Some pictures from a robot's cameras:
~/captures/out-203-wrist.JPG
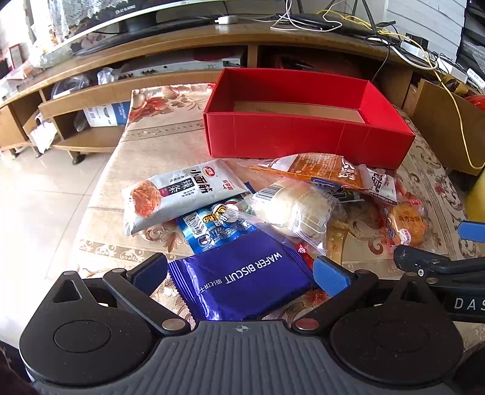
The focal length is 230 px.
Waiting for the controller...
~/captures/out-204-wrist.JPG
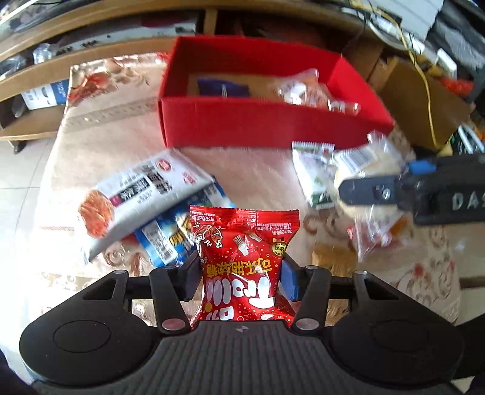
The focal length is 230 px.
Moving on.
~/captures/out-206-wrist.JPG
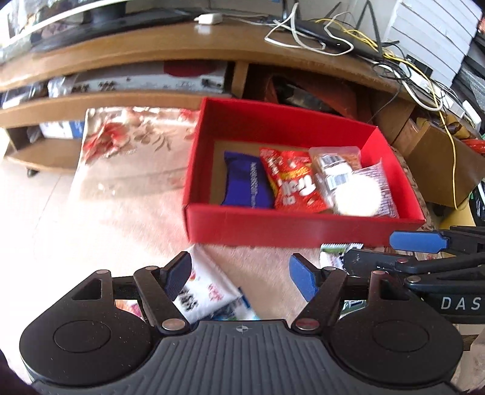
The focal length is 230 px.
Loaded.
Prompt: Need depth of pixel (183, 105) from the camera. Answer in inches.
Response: In this image, the depth of pixel (183, 105) is roughly 12.8in.

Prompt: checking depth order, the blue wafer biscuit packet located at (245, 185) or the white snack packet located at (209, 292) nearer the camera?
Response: Of the blue wafer biscuit packet located at (245, 185) and the white snack packet located at (209, 292), the one in front from the camera's view is the white snack packet.

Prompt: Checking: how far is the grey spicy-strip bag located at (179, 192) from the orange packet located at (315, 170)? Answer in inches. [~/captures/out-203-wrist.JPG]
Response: Between the grey spicy-strip bag located at (179, 192) and the orange packet located at (315, 170), the distance is 5.6in.

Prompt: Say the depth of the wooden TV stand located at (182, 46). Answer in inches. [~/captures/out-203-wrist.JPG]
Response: The distance from the camera to the wooden TV stand located at (182, 46) is 13.8in.

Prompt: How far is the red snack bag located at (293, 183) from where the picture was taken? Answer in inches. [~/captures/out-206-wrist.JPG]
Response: The red snack bag located at (293, 183) has a depth from the camera of 10.8in.

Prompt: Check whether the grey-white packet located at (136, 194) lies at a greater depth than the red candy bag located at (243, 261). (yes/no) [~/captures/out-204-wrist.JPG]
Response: Yes

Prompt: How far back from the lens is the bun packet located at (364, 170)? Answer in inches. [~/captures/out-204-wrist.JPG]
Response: The camera sees the bun packet located at (364, 170) at a depth of 5.2in.

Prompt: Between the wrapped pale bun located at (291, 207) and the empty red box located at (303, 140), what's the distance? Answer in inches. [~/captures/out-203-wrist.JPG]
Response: The empty red box located at (303, 140) lies at a distance from the wrapped pale bun located at (291, 207) of about 4.9in.

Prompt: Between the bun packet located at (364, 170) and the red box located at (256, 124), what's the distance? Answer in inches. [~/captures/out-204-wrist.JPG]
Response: In the real scene, the bun packet located at (364, 170) and the red box located at (256, 124) are separated by 5.0in, point to point.

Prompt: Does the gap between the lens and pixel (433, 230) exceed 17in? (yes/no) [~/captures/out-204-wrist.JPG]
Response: No

